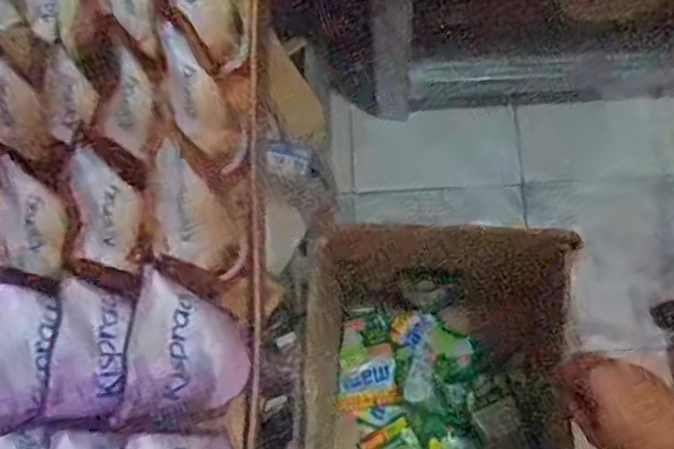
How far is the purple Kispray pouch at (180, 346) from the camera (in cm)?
52.9
